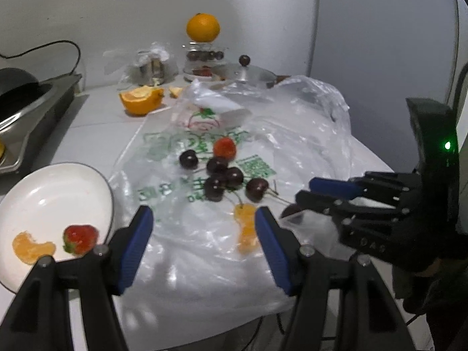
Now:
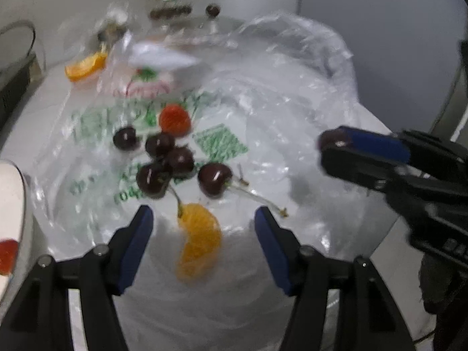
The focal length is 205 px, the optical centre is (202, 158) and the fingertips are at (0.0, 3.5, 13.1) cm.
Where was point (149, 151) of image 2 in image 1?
[209, 169]
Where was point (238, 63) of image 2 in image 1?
[270, 111]
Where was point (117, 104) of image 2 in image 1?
[178, 132]
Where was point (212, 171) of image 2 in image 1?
[257, 184]
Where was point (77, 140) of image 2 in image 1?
[144, 157]
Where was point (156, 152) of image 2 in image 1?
[214, 170]
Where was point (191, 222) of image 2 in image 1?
[245, 214]
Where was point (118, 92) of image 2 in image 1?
[183, 124]
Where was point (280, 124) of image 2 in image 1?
[299, 155]
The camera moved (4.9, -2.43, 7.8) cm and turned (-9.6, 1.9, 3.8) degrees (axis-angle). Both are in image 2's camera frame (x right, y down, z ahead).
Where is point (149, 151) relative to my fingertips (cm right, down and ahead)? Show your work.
In image 1: (209, 169)
Lens distortion: small
With the camera's turn undone = (209, 169) rotated by (9.6, -1.9, -3.8) degrees = (202, 134)
Disparity in x = 202 − 149 = 53 px
Pixels from centre = 202 − 202 = 0 px
Depth = (focal length × move right − pixels from centre × move ahead) / disparity = (205 × 4.9 − 0 × 7.8) / 53 = (1004.5 − 0) / 53 = 1004.5 / 53 = 19.0 cm
Right of the camera = (x − centre x) × depth / focal length = (149 − 202) × 19.0 / 205 = -4.9 cm
Down from the camera = (y − centre y) × depth / focal length = (151 − 158) × 19.0 / 205 = -0.6 cm
From the fingertips = (right, down, depth) − fingertips = (-4.9, -0.6, 19.0) − (0.0, 3.5, 13.1) = (-4.9, -4.1, 5.9) cm
Between the fingers? no
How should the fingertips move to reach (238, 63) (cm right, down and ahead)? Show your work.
In image 1: (270, 111)
Lens distortion: too large to triangulate
Depth by eye ≈ 20.2 cm
Right of the camera ≈ 3.9 cm
Down from the camera ≈ -10.3 cm
From the fingertips = (right, down, depth) − fingertips = (3.9, -10.3, 20.2) − (0.0, 3.5, 13.1) = (3.9, -13.8, 7.1) cm
Between the fingers? no
